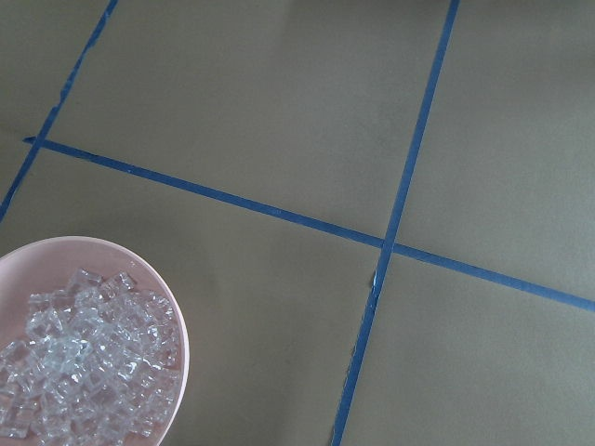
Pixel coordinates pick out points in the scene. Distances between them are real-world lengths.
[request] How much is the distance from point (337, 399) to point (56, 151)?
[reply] 15.7 in
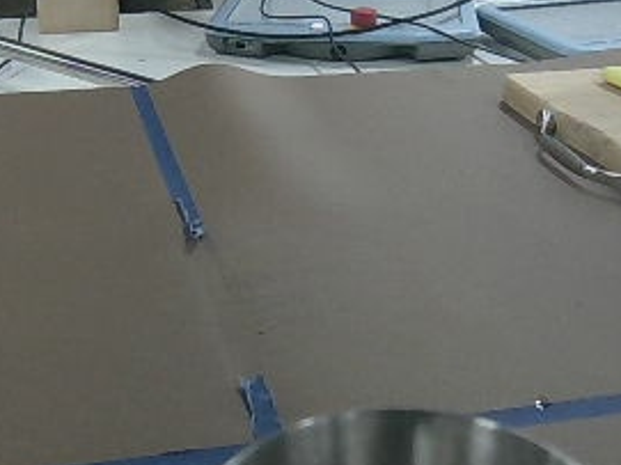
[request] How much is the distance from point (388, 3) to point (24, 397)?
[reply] 38.7 in
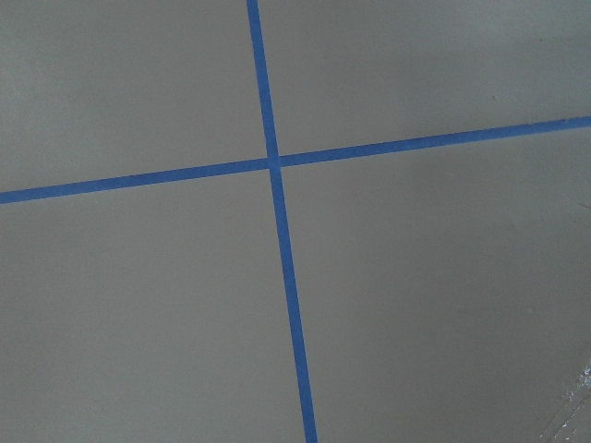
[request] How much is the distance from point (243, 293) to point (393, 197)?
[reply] 6.2 in
